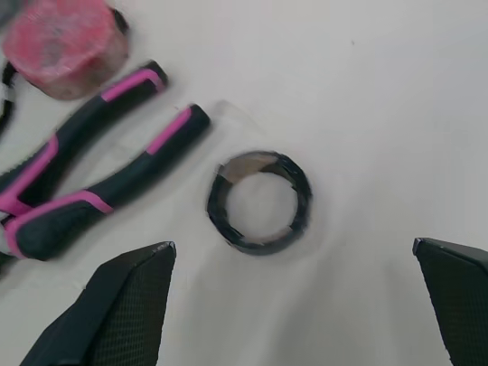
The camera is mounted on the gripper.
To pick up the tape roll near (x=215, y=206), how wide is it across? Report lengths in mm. 42mm.
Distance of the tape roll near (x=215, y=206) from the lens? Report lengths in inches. 5.7in.
